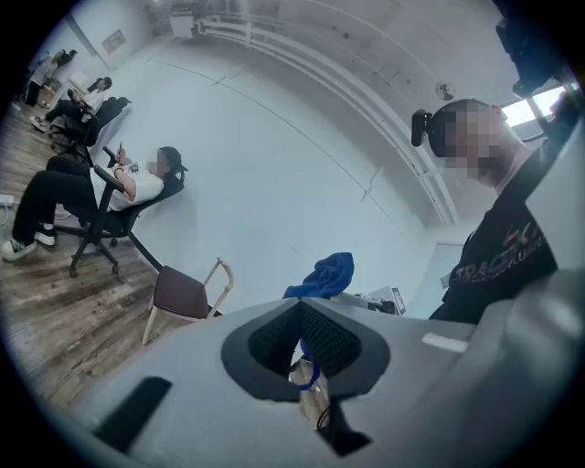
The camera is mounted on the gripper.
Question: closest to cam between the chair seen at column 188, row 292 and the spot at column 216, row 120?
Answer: the chair seen at column 188, row 292

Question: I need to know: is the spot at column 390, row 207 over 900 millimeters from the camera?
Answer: yes

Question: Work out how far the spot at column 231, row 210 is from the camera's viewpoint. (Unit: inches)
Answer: around 49.5 inches

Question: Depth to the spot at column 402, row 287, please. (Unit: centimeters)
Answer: around 161.2 centimeters

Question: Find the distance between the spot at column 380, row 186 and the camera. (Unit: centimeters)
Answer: around 155.4 centimeters

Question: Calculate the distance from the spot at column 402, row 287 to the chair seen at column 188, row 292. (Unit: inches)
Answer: around 96.3 inches

